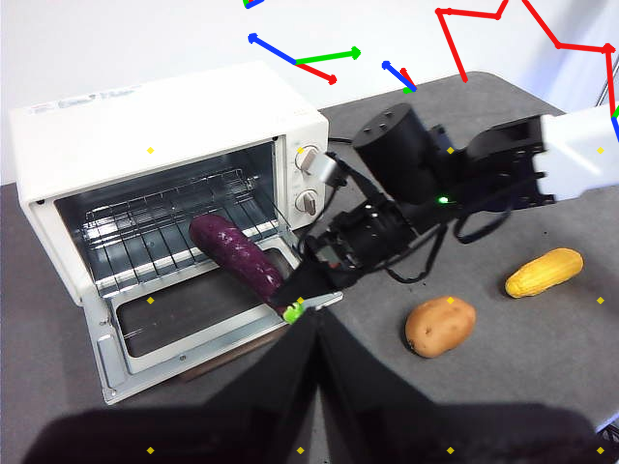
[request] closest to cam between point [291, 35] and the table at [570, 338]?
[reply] table at [570, 338]
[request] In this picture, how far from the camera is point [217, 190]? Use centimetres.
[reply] 71.2
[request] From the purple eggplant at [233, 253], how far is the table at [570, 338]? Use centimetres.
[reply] 45.0
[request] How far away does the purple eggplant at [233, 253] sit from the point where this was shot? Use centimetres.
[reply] 53.6
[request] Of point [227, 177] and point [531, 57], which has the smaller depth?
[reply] point [227, 177]
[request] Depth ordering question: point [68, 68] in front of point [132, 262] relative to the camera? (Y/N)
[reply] N
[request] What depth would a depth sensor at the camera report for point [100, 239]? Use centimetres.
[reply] 62.3
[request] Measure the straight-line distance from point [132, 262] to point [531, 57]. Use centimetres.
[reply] 123.8
